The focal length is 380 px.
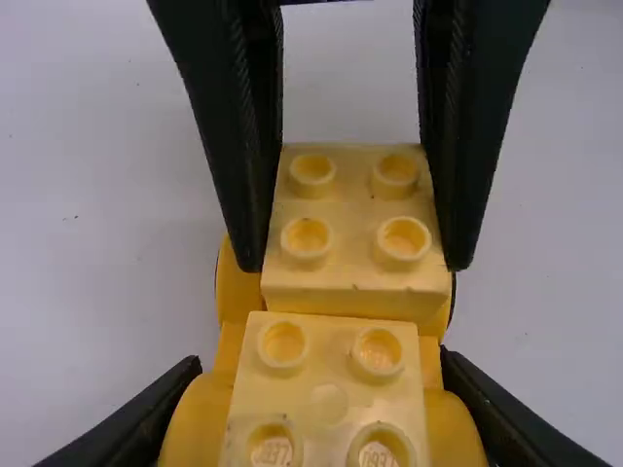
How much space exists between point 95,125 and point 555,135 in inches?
8.34

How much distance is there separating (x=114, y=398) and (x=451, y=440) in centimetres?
8.6

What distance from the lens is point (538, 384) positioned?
0.342 feet

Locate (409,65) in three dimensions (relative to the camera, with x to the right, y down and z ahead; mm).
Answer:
(50, -96, 212)

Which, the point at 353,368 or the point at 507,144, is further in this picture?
the point at 507,144

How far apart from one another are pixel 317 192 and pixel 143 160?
0.112 metres

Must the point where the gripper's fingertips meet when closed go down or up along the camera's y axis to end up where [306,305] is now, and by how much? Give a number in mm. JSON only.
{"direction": "up", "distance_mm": 22}

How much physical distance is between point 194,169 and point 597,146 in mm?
178

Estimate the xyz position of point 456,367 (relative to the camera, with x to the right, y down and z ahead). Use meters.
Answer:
(0.029, 0.028, 0.081)

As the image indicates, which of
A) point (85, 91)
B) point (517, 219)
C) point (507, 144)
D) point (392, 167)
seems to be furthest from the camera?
point (85, 91)

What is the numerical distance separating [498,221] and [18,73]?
0.248 m

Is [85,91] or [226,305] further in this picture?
[85,91]

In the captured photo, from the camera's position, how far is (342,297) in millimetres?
68

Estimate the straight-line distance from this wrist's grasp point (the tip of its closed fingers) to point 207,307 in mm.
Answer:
44

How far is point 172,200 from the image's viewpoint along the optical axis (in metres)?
0.145

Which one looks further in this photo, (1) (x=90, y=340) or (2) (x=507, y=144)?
(2) (x=507, y=144)

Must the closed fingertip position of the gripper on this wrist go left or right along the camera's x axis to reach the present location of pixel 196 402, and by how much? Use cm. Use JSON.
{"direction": "left", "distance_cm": 2.3}

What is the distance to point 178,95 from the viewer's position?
18.9cm

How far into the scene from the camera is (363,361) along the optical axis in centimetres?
6.3

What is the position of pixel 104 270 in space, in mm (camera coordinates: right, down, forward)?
(-71, 11, 125)

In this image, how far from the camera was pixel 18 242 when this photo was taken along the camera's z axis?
5.19 inches

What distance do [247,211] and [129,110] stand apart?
0.149 meters

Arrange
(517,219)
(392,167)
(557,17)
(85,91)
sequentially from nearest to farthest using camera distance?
(392,167) → (517,219) → (85,91) → (557,17)

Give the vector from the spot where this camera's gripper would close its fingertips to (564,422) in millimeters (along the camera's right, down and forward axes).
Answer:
(63, 14, 4)

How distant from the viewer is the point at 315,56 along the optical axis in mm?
216

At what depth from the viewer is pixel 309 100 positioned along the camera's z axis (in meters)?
0.188

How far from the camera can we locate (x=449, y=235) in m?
0.067
